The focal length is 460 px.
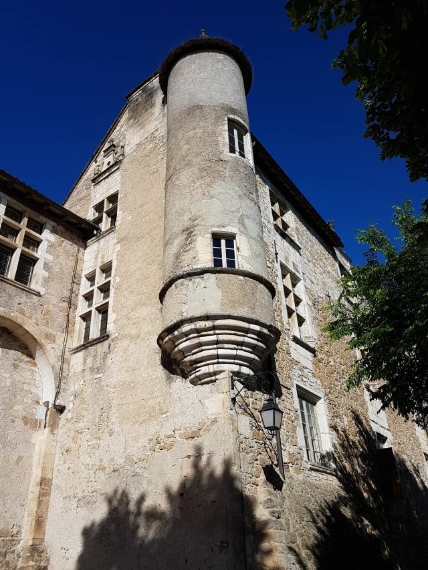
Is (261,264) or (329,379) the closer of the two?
(261,264)

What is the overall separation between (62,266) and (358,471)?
8.89 metres

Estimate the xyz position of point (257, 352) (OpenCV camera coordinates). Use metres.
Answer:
(0.73, 1.14, 7.83)

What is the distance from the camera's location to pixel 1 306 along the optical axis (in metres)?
9.84

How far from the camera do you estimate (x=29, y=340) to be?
1023 centimetres

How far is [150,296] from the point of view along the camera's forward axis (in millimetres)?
9562

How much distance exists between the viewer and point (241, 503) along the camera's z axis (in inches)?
259

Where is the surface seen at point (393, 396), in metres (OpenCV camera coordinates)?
(3.55, 2.21, 9.11)

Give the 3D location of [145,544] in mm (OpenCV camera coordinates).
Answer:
(-1059, 4013, 7121)

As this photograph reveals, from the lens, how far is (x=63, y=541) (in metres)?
8.41

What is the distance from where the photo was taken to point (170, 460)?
746 cm

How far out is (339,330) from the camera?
398 inches

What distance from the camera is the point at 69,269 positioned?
11.9m

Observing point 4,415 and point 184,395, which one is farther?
point 4,415

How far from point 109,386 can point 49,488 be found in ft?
7.63

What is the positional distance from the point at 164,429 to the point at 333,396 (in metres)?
5.29

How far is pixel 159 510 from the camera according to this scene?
7.18 m

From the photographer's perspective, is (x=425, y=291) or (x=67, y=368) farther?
(x=67, y=368)

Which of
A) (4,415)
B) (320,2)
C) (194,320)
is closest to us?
(320,2)

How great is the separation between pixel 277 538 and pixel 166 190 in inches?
276

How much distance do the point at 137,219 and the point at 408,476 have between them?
11.3 metres

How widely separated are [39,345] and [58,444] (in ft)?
7.16

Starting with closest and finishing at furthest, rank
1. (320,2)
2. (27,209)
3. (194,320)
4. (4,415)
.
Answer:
(320,2), (194,320), (4,415), (27,209)
